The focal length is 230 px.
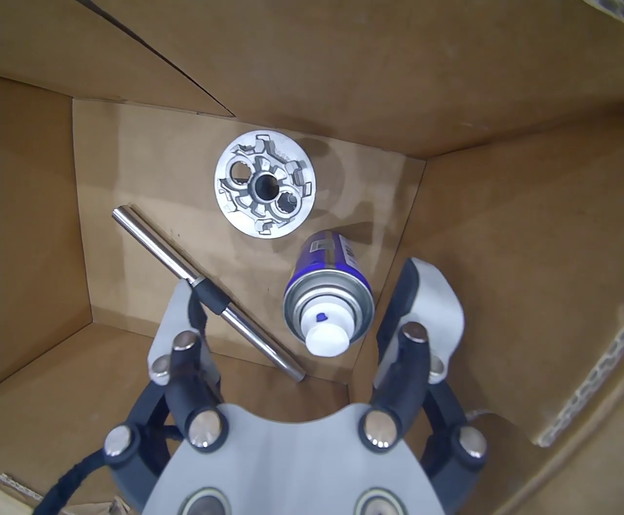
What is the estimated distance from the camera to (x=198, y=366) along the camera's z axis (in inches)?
2.92

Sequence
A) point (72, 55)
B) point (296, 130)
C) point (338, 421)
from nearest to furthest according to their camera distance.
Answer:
point (338, 421) → point (72, 55) → point (296, 130)

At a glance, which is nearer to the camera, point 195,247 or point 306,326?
point 306,326

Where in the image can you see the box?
(293, 73)

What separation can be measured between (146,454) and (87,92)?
234 millimetres

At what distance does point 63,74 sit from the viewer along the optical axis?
12.4 centimetres

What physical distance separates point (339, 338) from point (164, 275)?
19.5 centimetres

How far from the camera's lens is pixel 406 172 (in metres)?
0.175

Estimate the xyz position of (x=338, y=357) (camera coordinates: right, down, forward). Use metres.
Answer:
(0.032, 0.095, 0.231)

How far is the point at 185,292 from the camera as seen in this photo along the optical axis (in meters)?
0.100

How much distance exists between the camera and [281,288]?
215 millimetres

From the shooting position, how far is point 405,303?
9.0cm

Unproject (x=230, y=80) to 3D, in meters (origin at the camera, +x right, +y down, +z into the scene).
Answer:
(-0.035, -0.084, 0.105)

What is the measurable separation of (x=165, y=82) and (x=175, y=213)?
0.352 ft

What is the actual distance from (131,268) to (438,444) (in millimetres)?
263

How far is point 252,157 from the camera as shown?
13.2 centimetres

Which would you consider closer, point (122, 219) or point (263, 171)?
point (263, 171)

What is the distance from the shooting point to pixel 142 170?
194 mm
